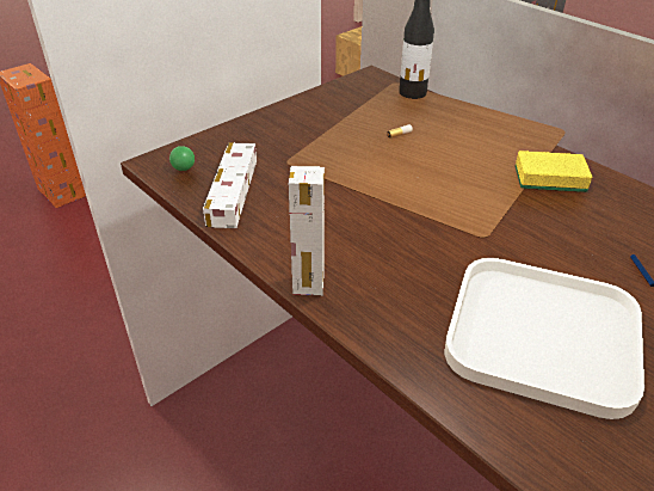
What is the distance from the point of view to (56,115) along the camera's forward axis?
92.00 inches

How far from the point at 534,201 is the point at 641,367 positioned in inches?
14.46

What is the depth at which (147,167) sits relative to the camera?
108.4cm

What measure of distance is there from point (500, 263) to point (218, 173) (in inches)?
18.43

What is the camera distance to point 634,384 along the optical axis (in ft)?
2.355

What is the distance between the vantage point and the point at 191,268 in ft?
5.322

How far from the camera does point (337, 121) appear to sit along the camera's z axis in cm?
122.1

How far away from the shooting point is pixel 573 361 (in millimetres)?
748

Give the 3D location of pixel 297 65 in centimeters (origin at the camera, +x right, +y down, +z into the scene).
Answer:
(-7.3, -45.2, 153.4)

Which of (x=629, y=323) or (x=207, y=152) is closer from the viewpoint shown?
(x=629, y=323)

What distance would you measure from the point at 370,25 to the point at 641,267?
214.2cm

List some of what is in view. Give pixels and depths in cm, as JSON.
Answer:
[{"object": "sponge", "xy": [553, 171], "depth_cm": 102.3}, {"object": "tray", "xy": [548, 337], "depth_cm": 77.8}, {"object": "ball", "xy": [181, 158], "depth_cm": 104.8}, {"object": "box", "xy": [230, 186], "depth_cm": 97.5}]

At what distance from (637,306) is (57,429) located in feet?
5.088

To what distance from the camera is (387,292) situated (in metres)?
0.845

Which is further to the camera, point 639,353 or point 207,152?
point 207,152

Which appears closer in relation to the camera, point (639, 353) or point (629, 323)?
point (639, 353)

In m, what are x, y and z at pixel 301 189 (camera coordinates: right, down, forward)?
(-0.031, -0.067, 0.727)

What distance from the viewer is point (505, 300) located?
0.829m
